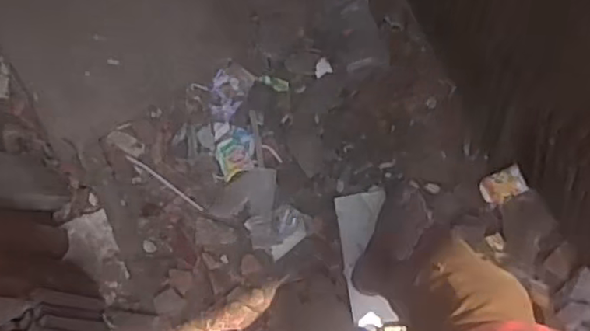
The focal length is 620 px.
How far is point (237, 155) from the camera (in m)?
1.493
